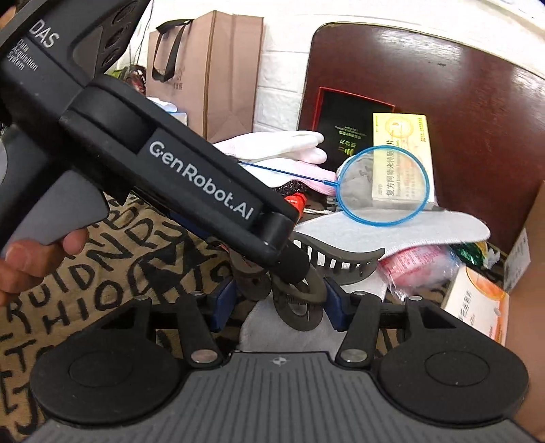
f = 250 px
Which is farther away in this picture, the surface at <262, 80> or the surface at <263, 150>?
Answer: The surface at <262, 80> is further away.
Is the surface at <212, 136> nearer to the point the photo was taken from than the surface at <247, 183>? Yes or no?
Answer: No.
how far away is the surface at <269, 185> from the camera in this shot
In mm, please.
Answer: It's 272 mm away.
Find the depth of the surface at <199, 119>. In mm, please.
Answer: The surface at <199, 119> sits about 412 mm away.
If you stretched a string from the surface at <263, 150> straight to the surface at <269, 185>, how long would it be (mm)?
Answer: Just about 47 mm.
